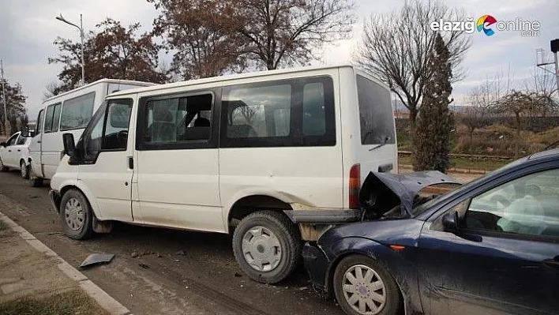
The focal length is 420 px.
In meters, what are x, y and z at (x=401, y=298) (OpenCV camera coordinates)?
(0.93, 1.07, 3.18)

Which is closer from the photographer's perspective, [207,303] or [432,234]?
[432,234]

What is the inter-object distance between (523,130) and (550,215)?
20290 millimetres

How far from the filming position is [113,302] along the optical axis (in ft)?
12.4

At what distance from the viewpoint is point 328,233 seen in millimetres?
3676

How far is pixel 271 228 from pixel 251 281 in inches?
26.2

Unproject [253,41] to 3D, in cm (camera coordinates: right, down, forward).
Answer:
(-124, -542, 1948)

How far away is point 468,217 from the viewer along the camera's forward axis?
9.47 feet

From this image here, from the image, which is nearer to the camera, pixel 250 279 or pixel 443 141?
pixel 250 279

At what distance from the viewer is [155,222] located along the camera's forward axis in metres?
5.13

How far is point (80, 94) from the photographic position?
9102 mm

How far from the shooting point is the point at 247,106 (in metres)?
4.38

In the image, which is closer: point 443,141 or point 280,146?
point 280,146

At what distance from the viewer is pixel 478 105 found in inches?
1009

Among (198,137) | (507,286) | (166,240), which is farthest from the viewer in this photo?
(166,240)

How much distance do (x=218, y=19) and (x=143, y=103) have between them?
14.1m

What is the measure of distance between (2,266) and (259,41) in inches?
640

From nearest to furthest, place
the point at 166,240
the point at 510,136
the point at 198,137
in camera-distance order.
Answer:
the point at 198,137
the point at 166,240
the point at 510,136

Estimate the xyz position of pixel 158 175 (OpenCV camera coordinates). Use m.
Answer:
(-1.44, 0.22, 4.96)

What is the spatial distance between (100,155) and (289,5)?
15.2 m

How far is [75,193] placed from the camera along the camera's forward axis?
19.3ft

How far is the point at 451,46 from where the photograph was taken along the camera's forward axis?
67.0ft

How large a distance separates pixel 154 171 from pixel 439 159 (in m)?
9.37
